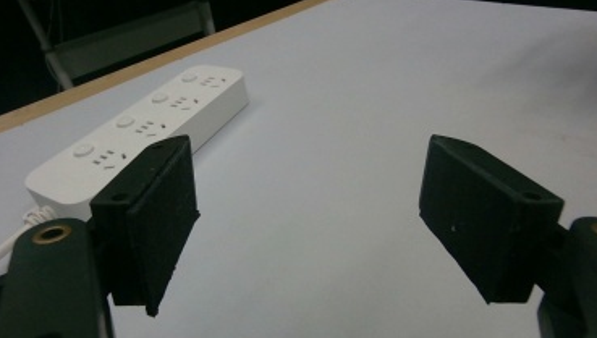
Tell me how far into the scene the point at [63, 160] sits, measured from the camera. Answer: approx. 25.1 centimeters
What's the distance between the point at [49, 256] and the point at [537, 46]? Answer: approx. 50.1 centimeters
Is the point at [248, 321] less than 30 centimeters away from where the picture was taken? Answer: yes
Does the point at [537, 46] lie beyond 70 centimeters of the camera? Answer: no
Is the point at [49, 256] at less than 3 centimeters from the camera? Answer: no
Who's farther from the camera here, the point at [55, 0] or the point at [122, 278]? Answer: the point at [55, 0]
Quick sanity check: the point at [359, 146] more than 50 centimeters out from the camera? Answer: no
